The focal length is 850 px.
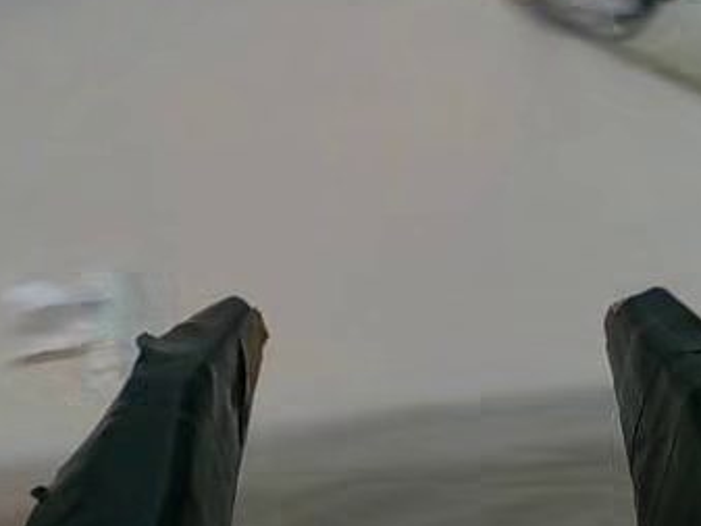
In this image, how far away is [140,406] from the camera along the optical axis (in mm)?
78

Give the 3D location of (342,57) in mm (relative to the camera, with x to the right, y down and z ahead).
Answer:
(-8, -204, 830)

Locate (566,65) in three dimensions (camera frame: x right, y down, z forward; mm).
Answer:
(204, -187, 789)

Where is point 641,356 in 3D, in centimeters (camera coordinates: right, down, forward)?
(3.2, 1.0, 9.2)

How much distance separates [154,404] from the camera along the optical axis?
0.254 feet

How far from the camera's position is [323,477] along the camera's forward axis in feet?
1.697

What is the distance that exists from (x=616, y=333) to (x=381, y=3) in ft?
2.763

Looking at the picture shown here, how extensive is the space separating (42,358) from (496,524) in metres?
0.321

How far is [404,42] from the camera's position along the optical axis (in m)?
0.839

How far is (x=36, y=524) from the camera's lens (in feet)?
0.229

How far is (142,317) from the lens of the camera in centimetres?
58.6

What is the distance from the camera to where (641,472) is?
95mm

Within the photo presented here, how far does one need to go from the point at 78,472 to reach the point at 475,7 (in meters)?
0.864

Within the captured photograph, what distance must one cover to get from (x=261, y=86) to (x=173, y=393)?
0.755 metres

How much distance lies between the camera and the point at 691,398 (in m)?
0.078

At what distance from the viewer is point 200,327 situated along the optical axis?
99mm
